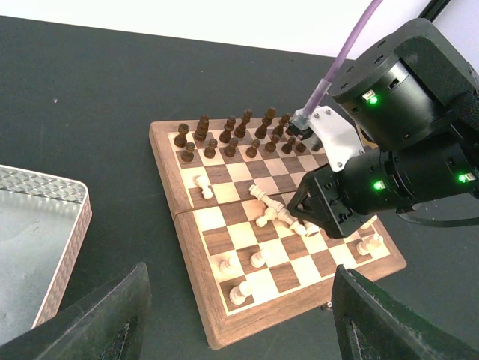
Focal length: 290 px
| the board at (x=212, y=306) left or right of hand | left |
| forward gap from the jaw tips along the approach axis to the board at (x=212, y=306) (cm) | 13.5 |
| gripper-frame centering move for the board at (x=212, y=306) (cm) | 3.0 to the left, 16.3 down |
